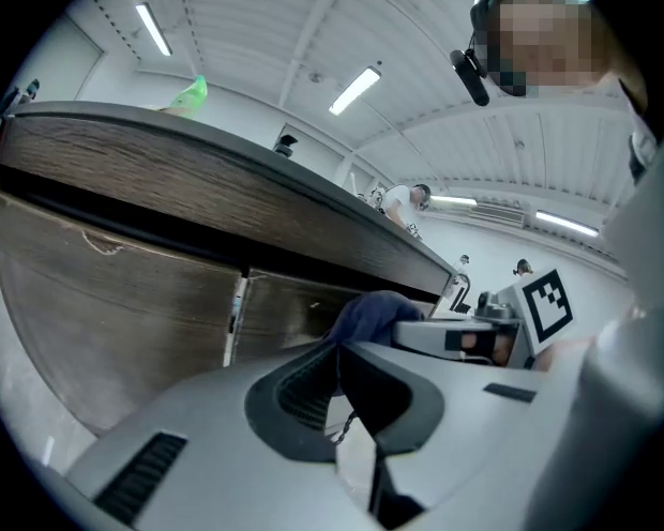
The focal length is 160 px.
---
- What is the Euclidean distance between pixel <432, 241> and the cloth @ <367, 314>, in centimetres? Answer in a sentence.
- I get 525.5 centimetres.
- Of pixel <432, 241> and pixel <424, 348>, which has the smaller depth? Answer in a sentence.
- Pixel <424, 348> is closest.
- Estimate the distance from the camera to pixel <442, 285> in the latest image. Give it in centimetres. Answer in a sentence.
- It's roughly 30.7 centimetres from the lens.
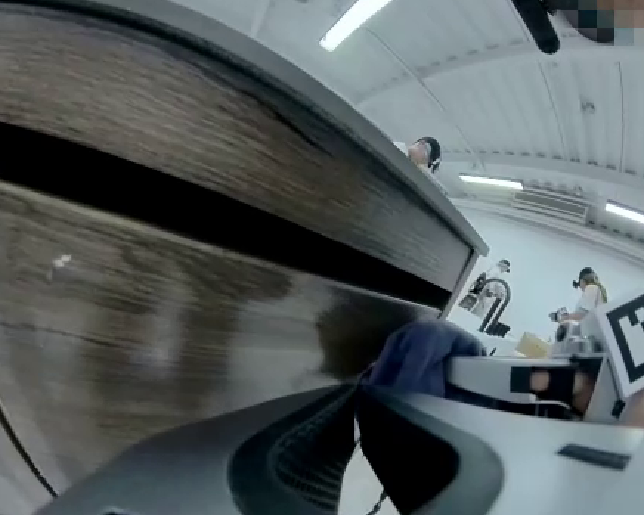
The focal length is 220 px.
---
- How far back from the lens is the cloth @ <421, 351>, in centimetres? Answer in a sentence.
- Its depth is about 14.9 centimetres.
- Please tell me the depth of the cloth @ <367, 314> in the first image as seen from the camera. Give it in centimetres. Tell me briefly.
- Approximately 14.7 centimetres.
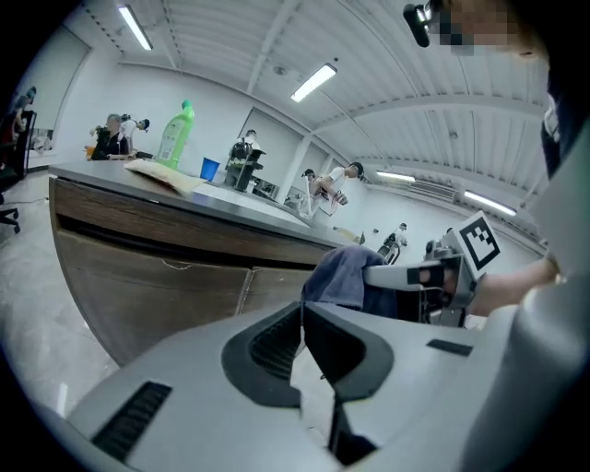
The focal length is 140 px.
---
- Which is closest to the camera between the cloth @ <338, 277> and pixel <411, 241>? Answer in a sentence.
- I'd say the cloth @ <338, 277>.
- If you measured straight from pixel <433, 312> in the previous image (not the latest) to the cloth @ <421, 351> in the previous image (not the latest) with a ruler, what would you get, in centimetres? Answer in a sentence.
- The distance is about 8.1 centimetres.
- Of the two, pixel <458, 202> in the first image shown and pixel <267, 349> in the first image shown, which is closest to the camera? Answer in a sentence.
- I'd say pixel <267, 349> in the first image shown.
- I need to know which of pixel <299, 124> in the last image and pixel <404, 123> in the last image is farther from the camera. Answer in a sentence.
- Pixel <299, 124> in the last image is farther.
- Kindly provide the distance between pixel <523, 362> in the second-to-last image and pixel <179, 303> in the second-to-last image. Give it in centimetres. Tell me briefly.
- Around 22.4 centimetres.
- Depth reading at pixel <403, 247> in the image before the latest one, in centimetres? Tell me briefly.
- Roughly 15.8 centimetres from the viewpoint.
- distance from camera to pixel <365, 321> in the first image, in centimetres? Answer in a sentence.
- It's 14.2 centimetres away.
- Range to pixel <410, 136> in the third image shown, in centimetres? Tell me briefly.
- 192.0 centimetres or so.
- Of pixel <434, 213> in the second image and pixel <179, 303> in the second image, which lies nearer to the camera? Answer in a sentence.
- That's pixel <179, 303> in the second image.
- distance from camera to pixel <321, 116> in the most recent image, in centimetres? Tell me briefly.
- About 273.0 centimetres from the camera.
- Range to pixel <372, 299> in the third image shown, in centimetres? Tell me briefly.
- About 16.3 centimetres from the camera.
